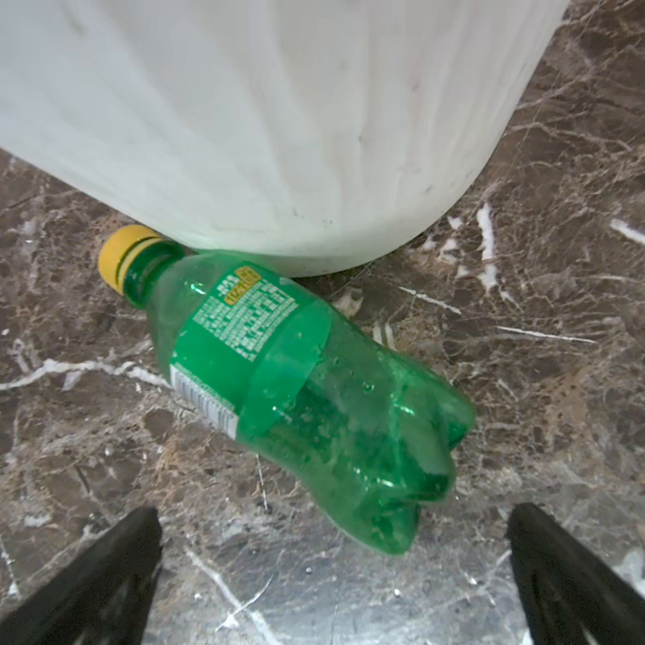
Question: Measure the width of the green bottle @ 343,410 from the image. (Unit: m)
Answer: About 0.055 m across.

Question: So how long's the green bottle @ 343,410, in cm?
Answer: around 16.0 cm

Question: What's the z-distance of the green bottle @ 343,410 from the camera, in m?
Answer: It's 0.114 m away.

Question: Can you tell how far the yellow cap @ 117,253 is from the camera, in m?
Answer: That's 0.152 m.

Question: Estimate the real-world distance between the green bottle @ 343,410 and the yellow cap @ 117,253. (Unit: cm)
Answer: Estimated: 11.4 cm.

